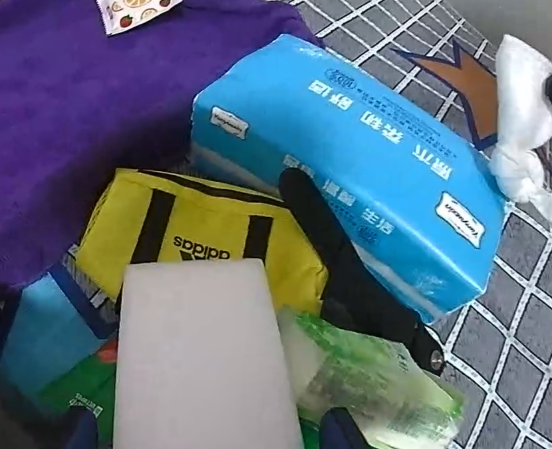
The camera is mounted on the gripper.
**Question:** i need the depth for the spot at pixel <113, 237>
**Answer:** 16.2 cm

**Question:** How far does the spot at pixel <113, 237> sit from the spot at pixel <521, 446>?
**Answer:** 25.2 cm

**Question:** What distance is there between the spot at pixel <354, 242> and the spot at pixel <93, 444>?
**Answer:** 14.2 cm

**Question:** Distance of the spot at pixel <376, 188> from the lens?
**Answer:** 17.4 cm

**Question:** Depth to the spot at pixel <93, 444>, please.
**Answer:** 8.7 cm

